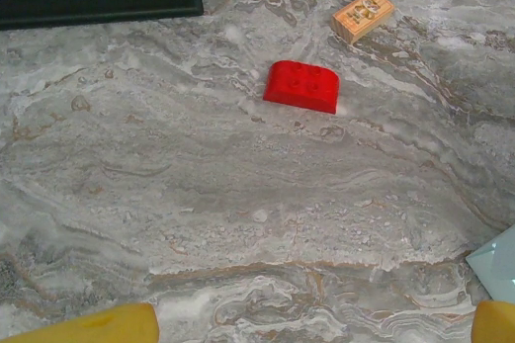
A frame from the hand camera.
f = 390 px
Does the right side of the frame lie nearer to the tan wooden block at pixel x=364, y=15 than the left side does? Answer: yes
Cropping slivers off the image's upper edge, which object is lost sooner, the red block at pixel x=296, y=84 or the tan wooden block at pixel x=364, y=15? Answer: the tan wooden block
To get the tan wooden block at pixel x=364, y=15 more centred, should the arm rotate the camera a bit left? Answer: no
